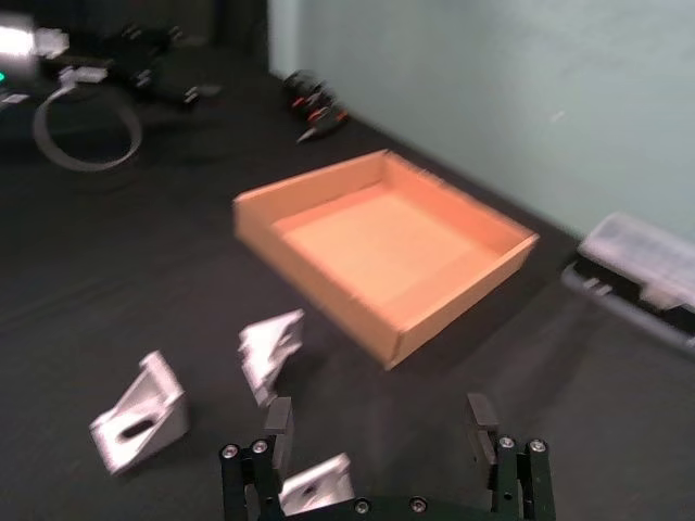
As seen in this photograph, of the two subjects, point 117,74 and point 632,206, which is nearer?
point 117,74

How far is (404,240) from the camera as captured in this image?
438mm

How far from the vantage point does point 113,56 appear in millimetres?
386

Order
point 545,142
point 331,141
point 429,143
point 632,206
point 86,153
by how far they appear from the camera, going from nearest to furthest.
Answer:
1. point 86,153
2. point 331,141
3. point 632,206
4. point 545,142
5. point 429,143

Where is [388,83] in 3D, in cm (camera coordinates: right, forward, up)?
(9.5, 97.4, 40.8)

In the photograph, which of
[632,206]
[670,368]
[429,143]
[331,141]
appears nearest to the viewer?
[670,368]

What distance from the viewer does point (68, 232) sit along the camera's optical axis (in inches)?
14.65

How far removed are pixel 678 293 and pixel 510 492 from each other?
347 millimetres

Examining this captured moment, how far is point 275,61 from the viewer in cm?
117.5

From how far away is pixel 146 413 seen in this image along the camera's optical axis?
0.251m

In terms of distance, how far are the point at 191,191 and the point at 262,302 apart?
0.180 meters

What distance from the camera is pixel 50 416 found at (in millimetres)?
248

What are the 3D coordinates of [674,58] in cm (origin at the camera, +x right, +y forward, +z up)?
(45.8, 59.2, 28.4)

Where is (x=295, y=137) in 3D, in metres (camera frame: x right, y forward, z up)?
(-0.071, 0.596, 0.173)

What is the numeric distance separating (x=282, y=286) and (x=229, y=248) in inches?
2.69

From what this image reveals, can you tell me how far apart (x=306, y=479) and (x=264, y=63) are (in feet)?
3.677

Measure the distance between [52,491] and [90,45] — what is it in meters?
0.363

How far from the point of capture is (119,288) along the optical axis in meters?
0.332

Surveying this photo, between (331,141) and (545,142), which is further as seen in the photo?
(545,142)

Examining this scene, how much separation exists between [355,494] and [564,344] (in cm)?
22.4

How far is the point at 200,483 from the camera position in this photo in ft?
0.761

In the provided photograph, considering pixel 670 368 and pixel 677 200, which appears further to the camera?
pixel 677 200

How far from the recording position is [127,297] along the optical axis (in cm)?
32.5
